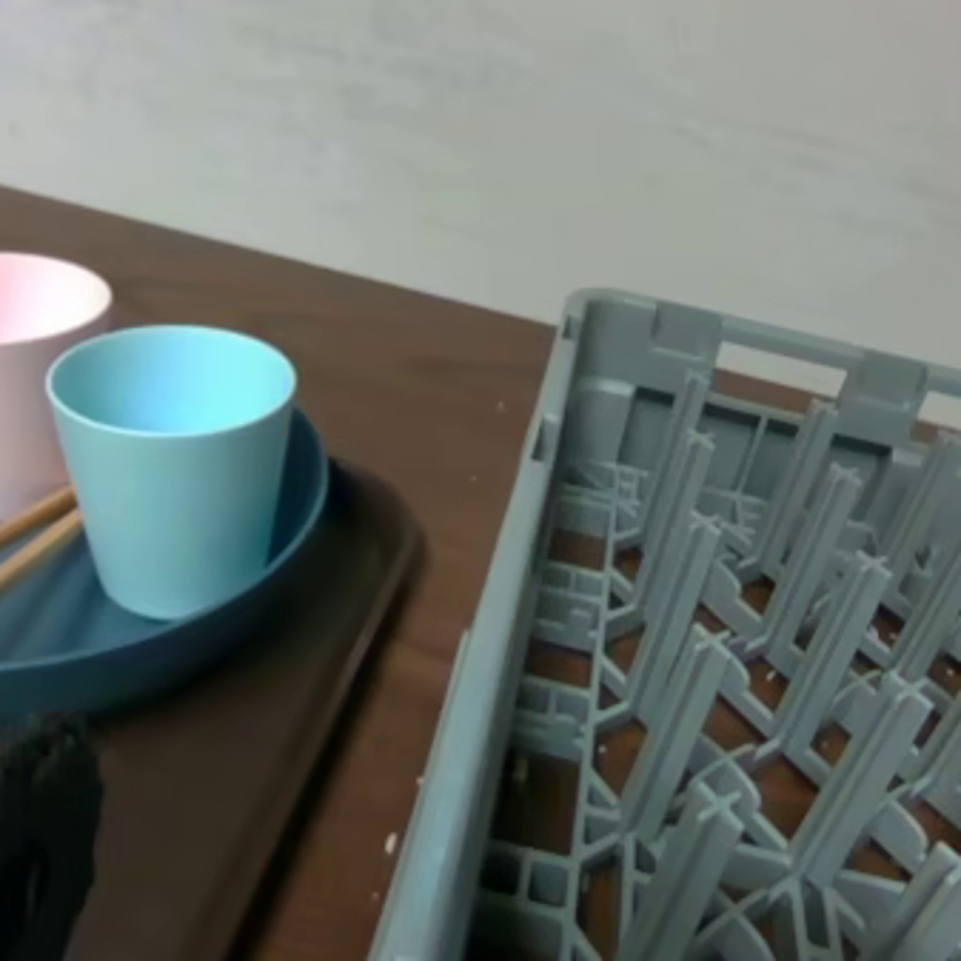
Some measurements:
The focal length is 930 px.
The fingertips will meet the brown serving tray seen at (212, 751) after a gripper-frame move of 9.7 centimeters to the left, 13.2 centimeters down and 14.6 centimeters forward.
